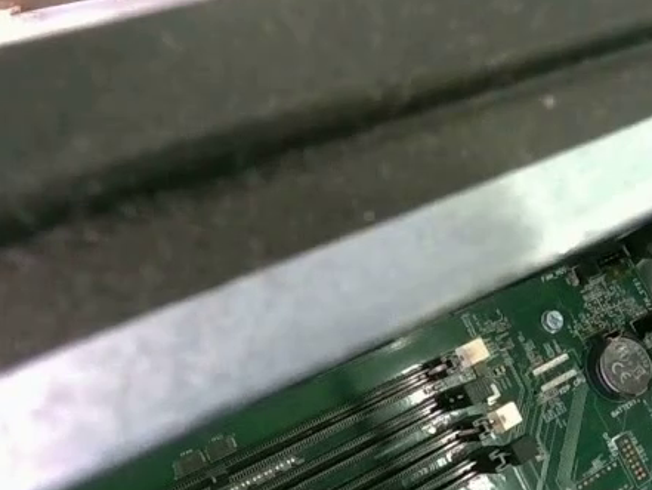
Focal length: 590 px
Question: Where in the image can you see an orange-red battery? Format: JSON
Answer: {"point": null}

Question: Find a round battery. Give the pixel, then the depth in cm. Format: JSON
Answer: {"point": [623, 361], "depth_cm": 18.5}

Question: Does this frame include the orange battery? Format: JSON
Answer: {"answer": false}

